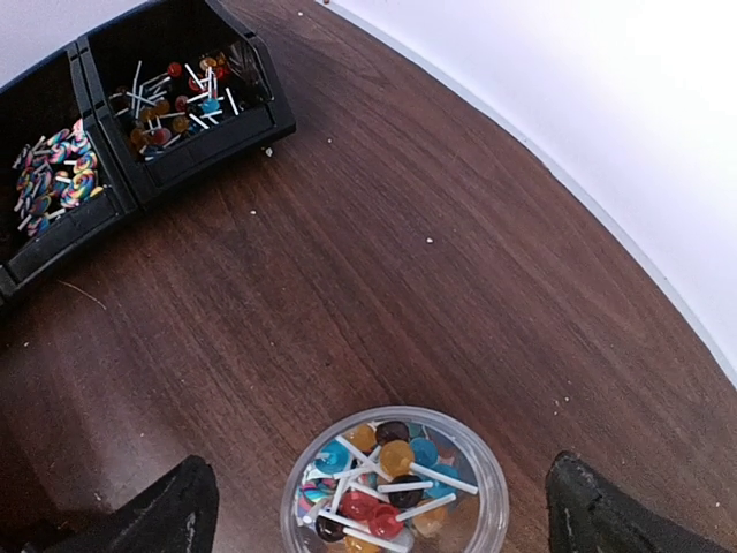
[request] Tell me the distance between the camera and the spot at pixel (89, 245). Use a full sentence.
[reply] Relative to the camera, the spot at pixel (89, 245) sits at a depth of 21.2 centimeters.
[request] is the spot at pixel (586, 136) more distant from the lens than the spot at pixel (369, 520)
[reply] Yes.
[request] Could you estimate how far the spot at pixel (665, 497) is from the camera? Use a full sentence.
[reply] The spot at pixel (665, 497) is at a depth of 20.3 centimeters.
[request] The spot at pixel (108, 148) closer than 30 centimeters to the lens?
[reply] Yes.
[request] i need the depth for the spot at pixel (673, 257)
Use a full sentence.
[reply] The estimated depth of the spot at pixel (673, 257) from the camera is 26.9 centimeters.
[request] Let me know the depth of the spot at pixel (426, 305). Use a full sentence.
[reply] From where the picture was taken, the spot at pixel (426, 305) is about 24.6 centimeters away.
